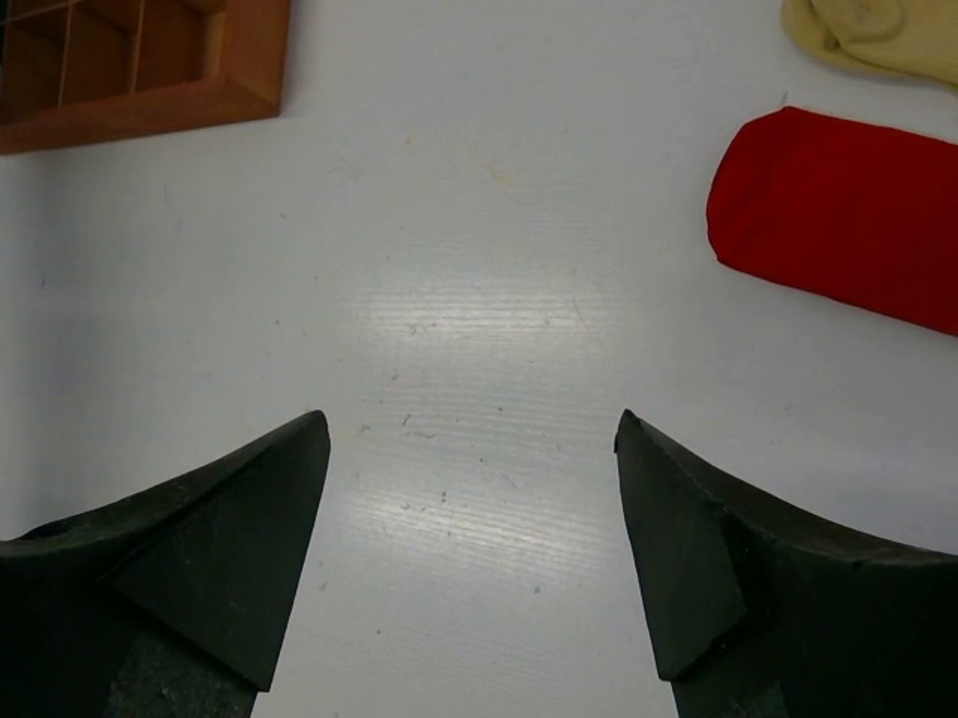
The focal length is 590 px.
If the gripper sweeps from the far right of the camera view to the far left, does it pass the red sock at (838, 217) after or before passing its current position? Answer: Before
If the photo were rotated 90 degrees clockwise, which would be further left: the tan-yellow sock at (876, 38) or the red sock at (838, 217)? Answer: The red sock
